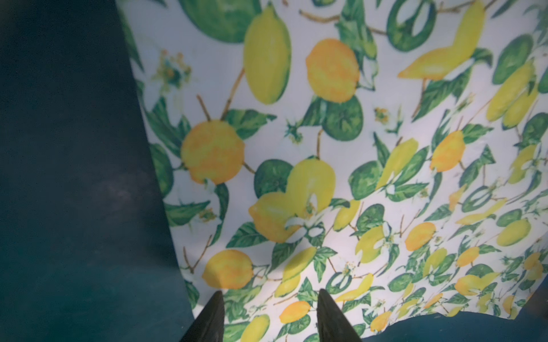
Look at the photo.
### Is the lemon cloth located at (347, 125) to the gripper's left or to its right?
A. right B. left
A.

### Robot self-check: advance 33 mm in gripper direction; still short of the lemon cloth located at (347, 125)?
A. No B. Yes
A.

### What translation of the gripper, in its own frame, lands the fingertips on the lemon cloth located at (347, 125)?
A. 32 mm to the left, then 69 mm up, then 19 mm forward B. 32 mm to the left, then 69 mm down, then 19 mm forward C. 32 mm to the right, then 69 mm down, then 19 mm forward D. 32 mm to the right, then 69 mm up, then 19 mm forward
D.

